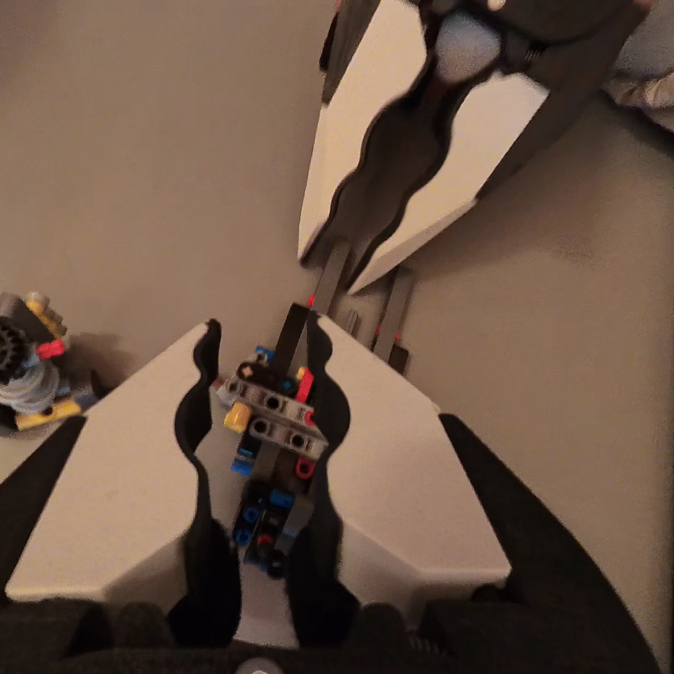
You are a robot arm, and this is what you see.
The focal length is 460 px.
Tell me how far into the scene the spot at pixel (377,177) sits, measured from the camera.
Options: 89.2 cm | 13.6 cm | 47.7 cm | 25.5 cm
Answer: 25.5 cm
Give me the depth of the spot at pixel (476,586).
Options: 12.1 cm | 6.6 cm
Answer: 6.6 cm
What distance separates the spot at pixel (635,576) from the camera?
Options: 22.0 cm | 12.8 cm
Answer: 22.0 cm
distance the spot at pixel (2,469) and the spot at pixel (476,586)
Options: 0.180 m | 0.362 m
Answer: 0.180 m
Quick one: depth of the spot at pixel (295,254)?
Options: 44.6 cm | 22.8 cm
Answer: 22.8 cm
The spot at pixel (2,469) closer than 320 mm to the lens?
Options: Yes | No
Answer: Yes
